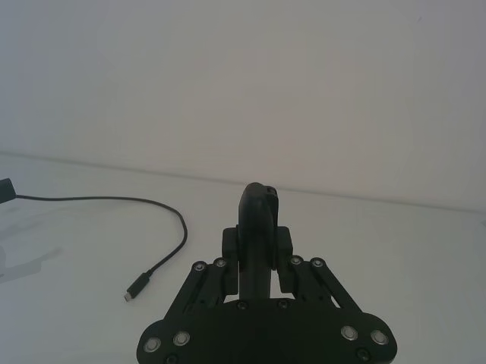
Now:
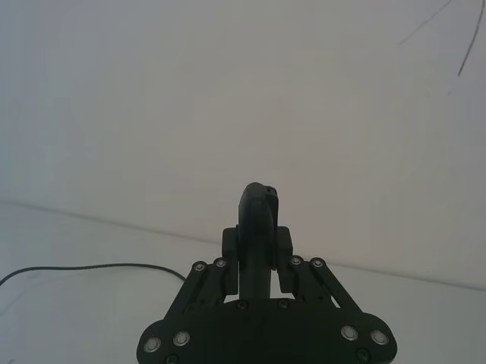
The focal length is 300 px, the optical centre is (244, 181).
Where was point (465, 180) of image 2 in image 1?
[431, 104]
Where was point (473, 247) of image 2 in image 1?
[434, 169]
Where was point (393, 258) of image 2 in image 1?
[364, 184]
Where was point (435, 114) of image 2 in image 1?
[408, 38]
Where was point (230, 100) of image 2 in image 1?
[208, 26]
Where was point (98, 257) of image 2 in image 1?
[79, 191]
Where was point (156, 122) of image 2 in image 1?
[132, 52]
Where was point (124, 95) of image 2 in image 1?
[95, 23]
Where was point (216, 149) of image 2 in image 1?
[195, 79]
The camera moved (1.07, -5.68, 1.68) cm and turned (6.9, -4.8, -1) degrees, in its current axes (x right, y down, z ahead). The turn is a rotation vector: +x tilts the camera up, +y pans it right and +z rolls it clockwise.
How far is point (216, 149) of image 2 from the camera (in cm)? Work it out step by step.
Match in image 1: (195, 79)
Lens distortion: small
Without the rotation = (195, 79) rotated by (-6.9, 4.8, 1) degrees = (223, 118)
Parallax in y = 118 - 149 = -31 px
Pixels from centre = 118 - 181 = -63 px
Depth = (focal length * move down - pixels from centre * move ahead) / parallax = (300 * (-5.68) - (-63) * 1.68) / (-31) = (-1704 - (-105.84)) / (-31) = -1598.16 / (-31) = 51.6 cm
